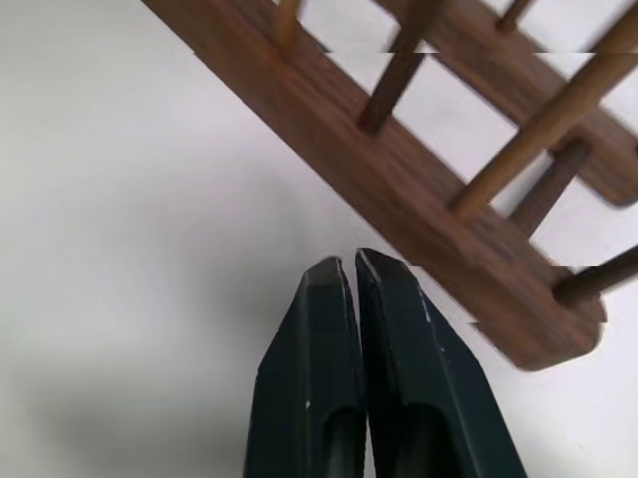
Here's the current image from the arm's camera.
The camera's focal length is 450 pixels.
**Distance of the spot at [345, 147] from the lens?**
About 12.9 centimeters

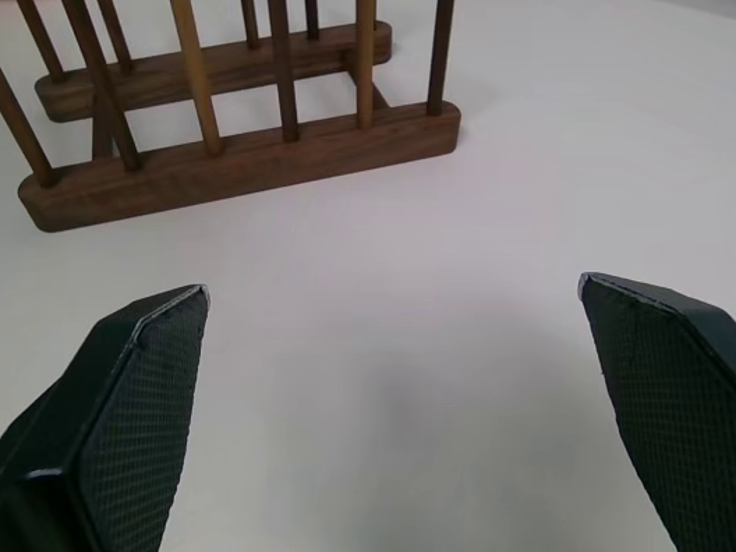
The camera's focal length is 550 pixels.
**Distance of the spot at [633, 340] from the lens?**
About 8.6 centimeters

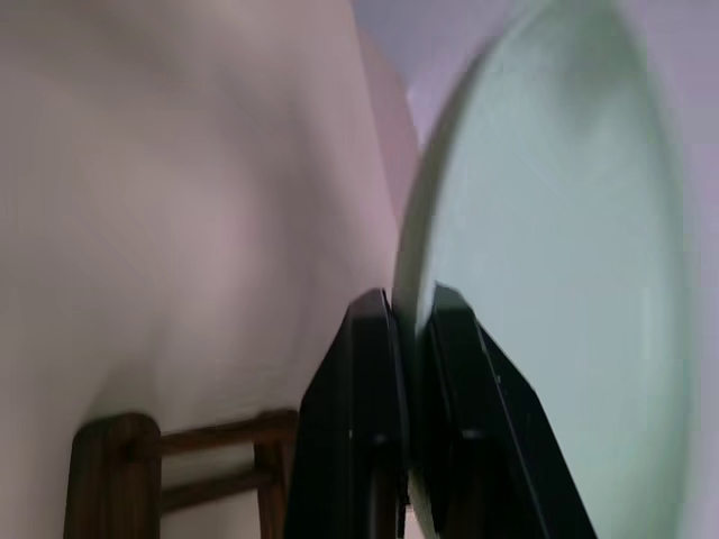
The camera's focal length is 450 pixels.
**Distance of the spot at [646, 88] from the lens?**
About 15.9 centimeters

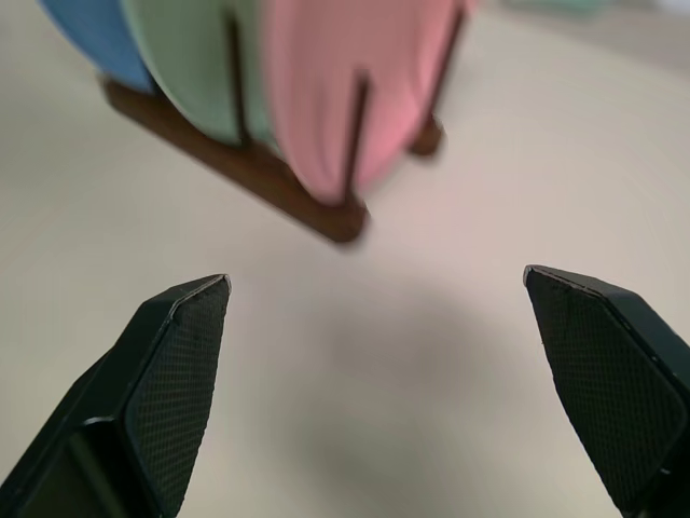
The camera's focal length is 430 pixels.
**Distance of the spot at [355, 95] from the lens?**
About 19.3 centimeters

